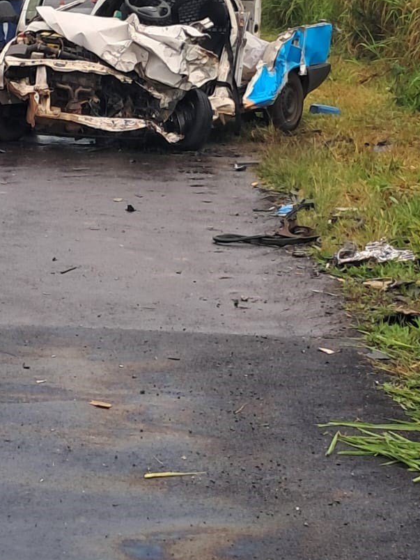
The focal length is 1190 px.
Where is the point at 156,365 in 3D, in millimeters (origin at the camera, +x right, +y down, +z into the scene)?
(-242, 384, 5381)

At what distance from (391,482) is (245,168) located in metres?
7.09

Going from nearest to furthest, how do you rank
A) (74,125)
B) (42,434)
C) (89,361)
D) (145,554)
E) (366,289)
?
1. (145,554)
2. (42,434)
3. (89,361)
4. (366,289)
5. (74,125)

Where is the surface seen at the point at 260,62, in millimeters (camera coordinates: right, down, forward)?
(524, -2273, 12398)

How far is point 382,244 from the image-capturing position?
752 cm

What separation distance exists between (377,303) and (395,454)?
2.15 m

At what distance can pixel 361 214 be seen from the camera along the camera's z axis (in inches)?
332

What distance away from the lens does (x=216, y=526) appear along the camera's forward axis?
3.85m

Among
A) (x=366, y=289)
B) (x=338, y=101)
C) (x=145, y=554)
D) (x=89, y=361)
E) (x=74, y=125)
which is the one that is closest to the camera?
(x=145, y=554)

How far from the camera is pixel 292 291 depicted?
6791 mm

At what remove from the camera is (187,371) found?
17.5 ft

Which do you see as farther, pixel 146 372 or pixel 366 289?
pixel 366 289

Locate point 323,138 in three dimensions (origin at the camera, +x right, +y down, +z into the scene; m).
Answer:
(1.20, -1.49, 12.59)

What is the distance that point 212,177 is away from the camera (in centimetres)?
1052

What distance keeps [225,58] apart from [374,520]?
8464mm

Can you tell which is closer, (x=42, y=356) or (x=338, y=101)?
(x=42, y=356)

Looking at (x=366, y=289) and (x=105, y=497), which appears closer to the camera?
(x=105, y=497)

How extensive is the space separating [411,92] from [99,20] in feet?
15.5

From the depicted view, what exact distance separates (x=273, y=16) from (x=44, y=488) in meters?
21.0

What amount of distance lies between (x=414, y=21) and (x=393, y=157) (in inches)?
229

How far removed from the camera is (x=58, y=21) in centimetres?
1127

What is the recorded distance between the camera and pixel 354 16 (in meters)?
18.8

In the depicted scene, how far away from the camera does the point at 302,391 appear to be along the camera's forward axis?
5.13 meters
